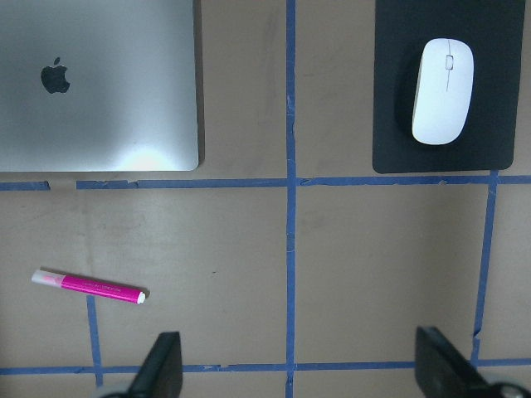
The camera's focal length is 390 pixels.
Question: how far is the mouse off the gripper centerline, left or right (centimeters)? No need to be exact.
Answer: Right: 18 centimeters

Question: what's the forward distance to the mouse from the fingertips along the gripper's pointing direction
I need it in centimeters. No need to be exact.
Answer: Roughly 27 centimeters

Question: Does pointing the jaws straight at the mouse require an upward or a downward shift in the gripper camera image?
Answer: Up

